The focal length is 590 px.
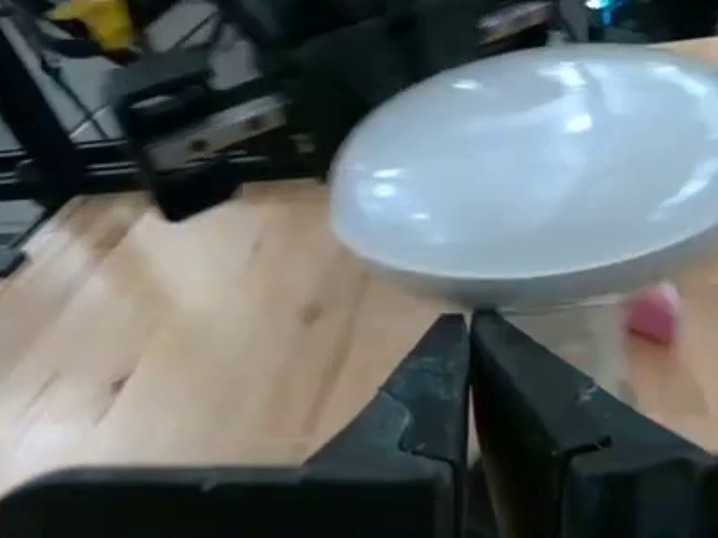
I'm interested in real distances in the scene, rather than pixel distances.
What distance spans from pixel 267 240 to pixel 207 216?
6.9 centimetres

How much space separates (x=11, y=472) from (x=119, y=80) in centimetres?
23.4

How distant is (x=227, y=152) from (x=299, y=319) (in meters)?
0.15

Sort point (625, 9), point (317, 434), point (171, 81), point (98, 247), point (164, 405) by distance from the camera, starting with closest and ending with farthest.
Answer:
point (171, 81) < point (317, 434) < point (164, 405) < point (98, 247) < point (625, 9)

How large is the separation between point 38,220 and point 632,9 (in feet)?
6.16

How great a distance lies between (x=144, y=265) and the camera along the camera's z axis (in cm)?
42.9

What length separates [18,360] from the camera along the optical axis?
15.05 inches

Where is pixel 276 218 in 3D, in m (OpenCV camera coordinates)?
(-0.059, -0.037, 0.432)

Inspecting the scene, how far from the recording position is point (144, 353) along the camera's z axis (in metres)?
0.36

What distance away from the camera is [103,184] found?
524mm

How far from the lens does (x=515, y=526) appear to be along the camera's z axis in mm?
76

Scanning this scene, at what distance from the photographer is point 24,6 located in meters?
0.44

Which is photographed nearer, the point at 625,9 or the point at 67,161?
the point at 67,161

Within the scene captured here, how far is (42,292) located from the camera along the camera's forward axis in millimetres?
433

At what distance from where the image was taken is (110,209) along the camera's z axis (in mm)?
501

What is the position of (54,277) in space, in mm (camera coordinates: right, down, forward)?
(-218, 6, 443)

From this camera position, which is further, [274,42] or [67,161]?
[67,161]
